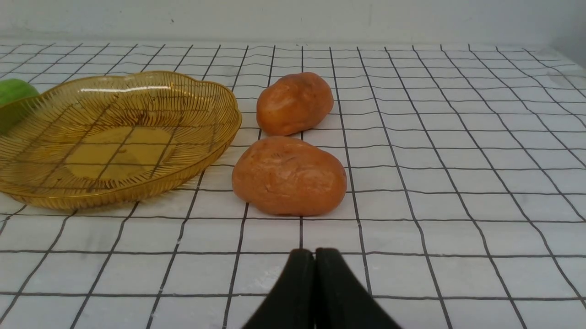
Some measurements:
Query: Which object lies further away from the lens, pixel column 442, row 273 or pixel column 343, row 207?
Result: Pixel column 343, row 207.
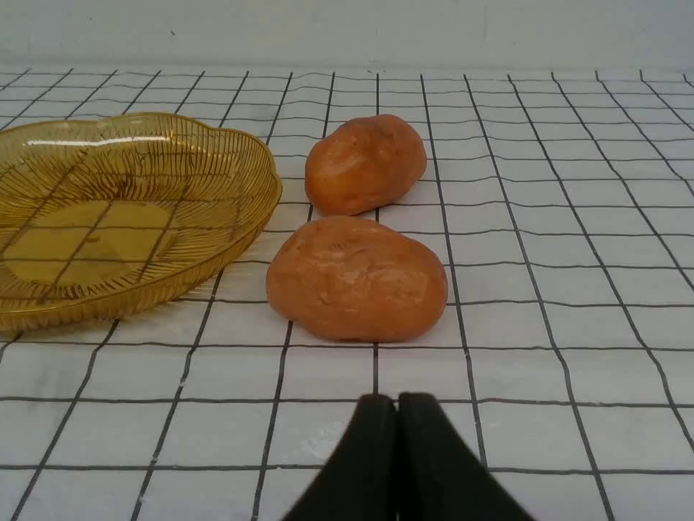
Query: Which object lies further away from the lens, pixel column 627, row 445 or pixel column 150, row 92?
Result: Pixel column 150, row 92.
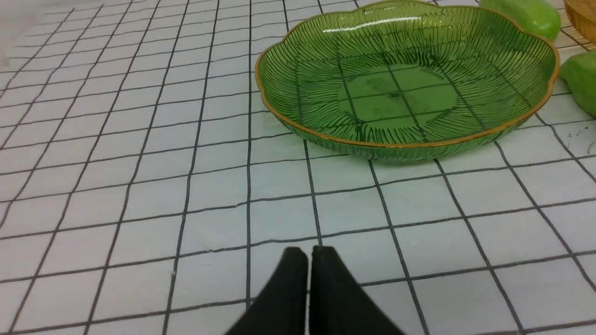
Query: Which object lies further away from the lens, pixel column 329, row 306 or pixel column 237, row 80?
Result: Pixel column 237, row 80.
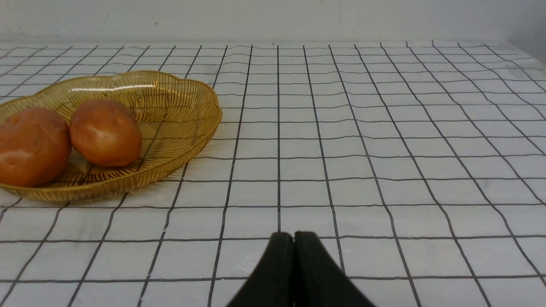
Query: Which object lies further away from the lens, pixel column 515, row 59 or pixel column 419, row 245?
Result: Pixel column 515, row 59.
